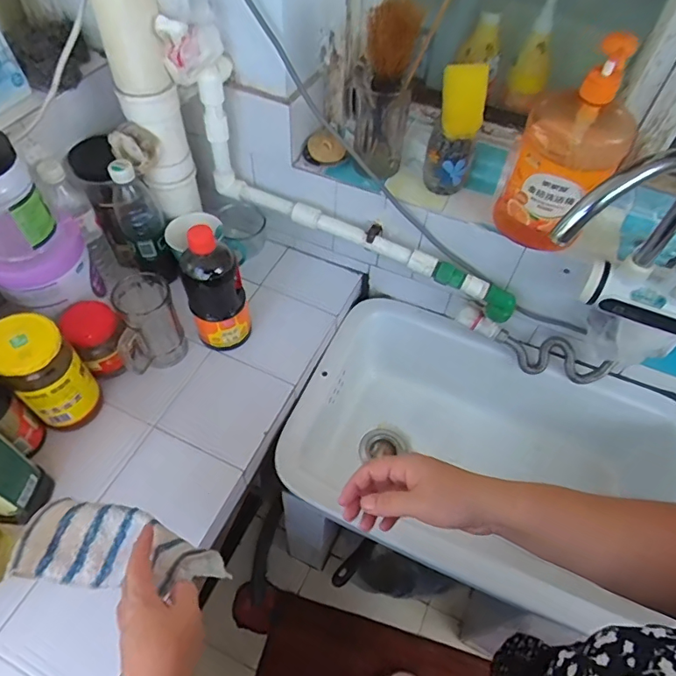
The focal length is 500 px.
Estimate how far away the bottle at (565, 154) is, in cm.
61.0
